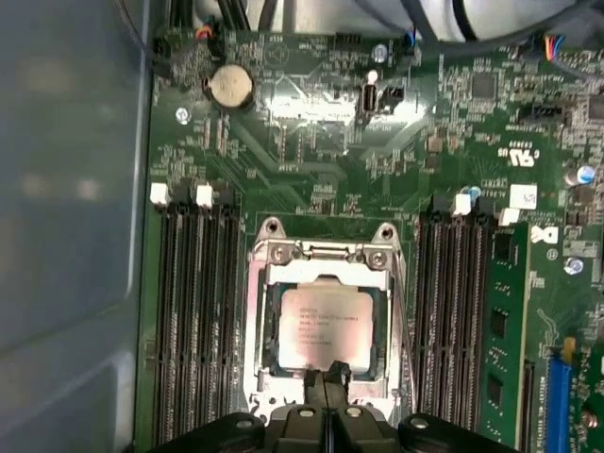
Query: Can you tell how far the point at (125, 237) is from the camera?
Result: about 17.1 centimeters
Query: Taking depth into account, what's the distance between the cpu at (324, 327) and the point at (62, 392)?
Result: about 10.6 centimeters
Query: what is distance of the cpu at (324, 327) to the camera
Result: about 17.6 centimeters
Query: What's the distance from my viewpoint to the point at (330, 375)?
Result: about 15.0 centimeters
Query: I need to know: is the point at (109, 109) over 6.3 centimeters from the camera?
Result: yes
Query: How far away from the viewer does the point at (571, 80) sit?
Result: about 18.4 centimeters
